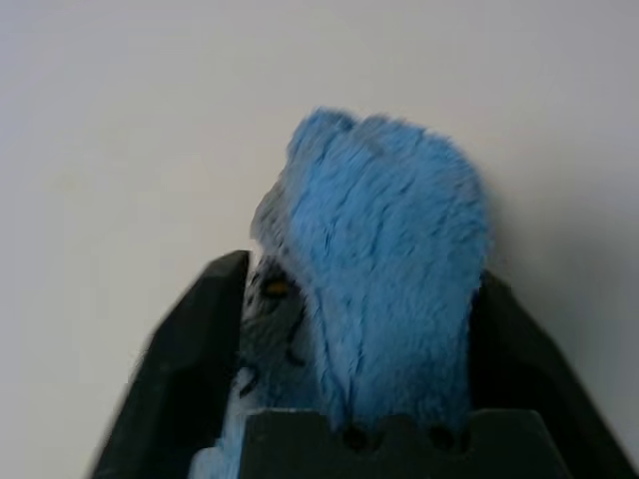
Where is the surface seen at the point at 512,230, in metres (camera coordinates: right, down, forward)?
(0.072, -0.003, 0.141)

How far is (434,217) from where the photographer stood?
0.090 metres

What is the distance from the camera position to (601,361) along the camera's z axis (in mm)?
124

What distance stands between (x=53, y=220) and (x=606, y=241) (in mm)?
234

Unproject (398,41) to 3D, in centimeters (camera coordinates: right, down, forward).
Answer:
(3.7, -8.7, 17.2)

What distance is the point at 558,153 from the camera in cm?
14.4

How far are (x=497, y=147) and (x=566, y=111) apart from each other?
0.029m

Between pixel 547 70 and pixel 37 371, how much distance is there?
24.6 cm

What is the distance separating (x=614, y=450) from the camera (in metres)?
0.064

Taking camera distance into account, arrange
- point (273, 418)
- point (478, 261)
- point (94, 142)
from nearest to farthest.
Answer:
point (273, 418) < point (478, 261) < point (94, 142)

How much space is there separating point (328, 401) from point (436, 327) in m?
0.028

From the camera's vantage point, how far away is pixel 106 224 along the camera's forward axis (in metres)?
0.182

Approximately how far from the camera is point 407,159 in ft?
0.314

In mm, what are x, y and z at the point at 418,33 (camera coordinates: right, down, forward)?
(46, -90, 171)

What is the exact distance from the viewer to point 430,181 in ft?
0.307

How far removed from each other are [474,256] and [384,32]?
12.9 cm

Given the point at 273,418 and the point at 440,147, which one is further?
the point at 440,147

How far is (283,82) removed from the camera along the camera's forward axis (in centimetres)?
18.0

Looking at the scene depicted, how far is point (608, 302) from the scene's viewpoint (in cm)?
12.8

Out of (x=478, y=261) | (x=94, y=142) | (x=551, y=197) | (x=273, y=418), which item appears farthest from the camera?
(x=94, y=142)

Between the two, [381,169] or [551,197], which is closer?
[381,169]

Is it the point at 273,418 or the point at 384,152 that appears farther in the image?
the point at 384,152

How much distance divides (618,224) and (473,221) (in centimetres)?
7.8
